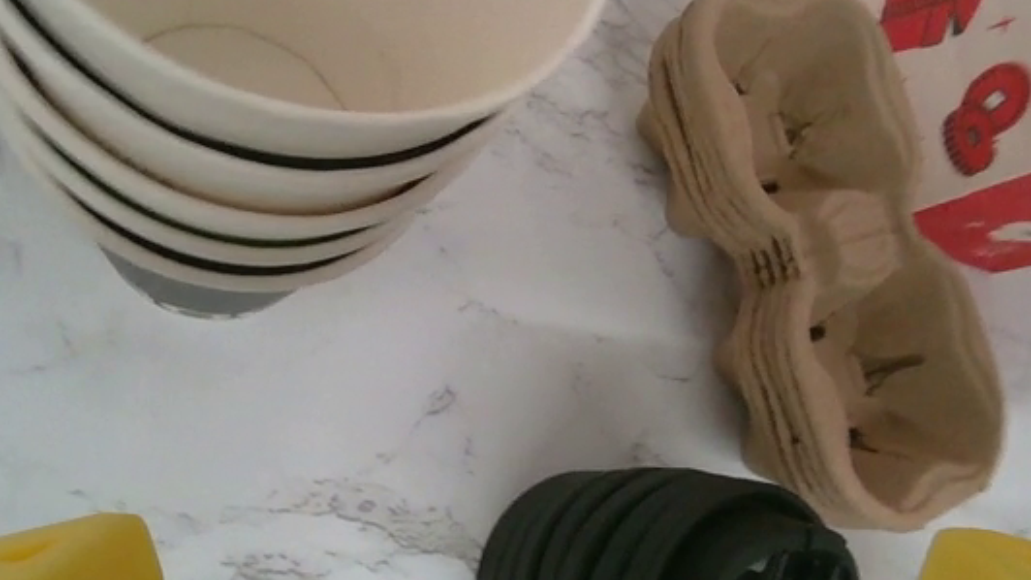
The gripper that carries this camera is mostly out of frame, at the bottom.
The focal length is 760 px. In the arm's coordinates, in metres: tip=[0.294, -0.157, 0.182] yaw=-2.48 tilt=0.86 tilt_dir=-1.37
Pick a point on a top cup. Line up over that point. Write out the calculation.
Top cup: at (291, 8)
Where the gripper would land: (298, 522)
Gap right in the image ≈ -0.027 m
Gap up in the image ≈ 0.122 m
Image right, in the arm's axes = (cos(yaw), sin(yaw)) = (cos(-2.48), sin(-2.48)) = (-0.789, -0.614)
Image up, in the arm's axes = (-sin(yaw), cos(yaw)) = (0.614, -0.789)
Move = gap right × image right + gap up × image up = -0.027 × (-0.789, -0.614) + 0.122 × (0.614, -0.789) = (0.096, -0.080) m
Target = tip + move = (0.294, -0.157) + (0.096, -0.080) = (0.390, -0.237) m
Distance to move = √(0.096² + (-0.080)²) = 0.125 m
Already lined up (within 0.02 m)? 0.125 ≥ 0.02, so no
